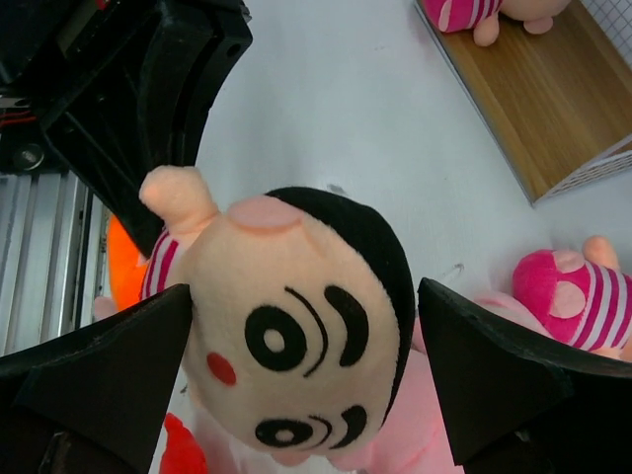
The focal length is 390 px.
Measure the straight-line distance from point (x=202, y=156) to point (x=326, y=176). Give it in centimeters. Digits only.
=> 13.2
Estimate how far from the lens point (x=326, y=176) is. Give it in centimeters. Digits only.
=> 40.5
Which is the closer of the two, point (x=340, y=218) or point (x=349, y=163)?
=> point (x=340, y=218)
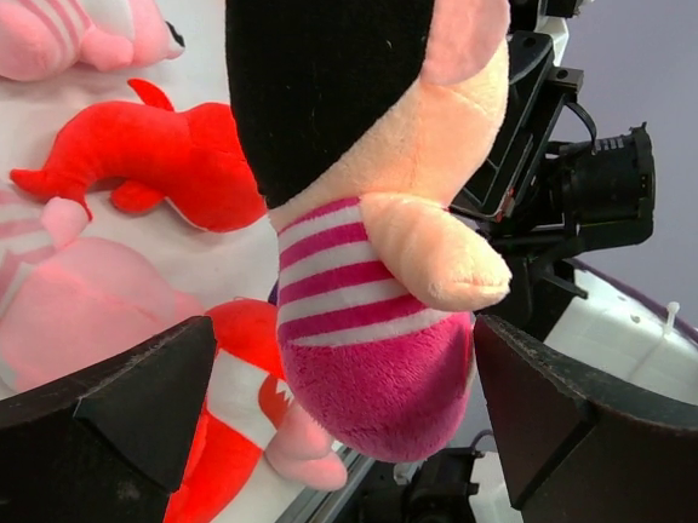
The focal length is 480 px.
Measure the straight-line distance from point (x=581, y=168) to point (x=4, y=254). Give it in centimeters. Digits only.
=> 34.0
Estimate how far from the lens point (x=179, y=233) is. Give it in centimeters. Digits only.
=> 46.4
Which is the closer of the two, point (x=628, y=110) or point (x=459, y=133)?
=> point (x=459, y=133)
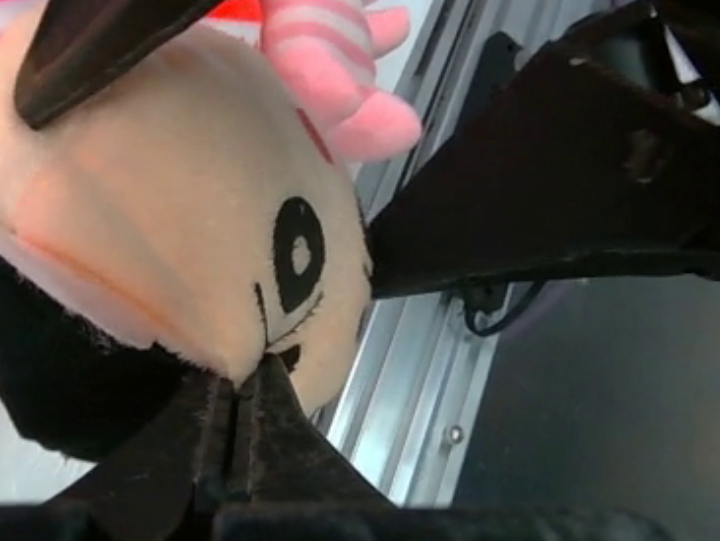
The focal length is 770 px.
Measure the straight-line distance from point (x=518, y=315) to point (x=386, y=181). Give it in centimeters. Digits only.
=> 12.6
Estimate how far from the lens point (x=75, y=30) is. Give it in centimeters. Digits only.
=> 11.9
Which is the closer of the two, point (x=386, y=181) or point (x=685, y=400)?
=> point (x=386, y=181)
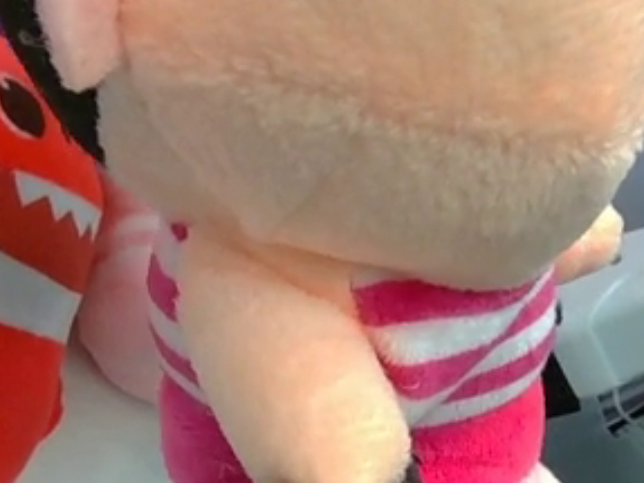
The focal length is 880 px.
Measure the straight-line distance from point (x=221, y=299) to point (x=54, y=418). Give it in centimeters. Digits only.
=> 23.0
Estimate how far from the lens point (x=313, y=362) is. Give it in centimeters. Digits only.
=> 11.1
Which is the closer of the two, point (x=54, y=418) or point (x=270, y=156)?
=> point (x=270, y=156)
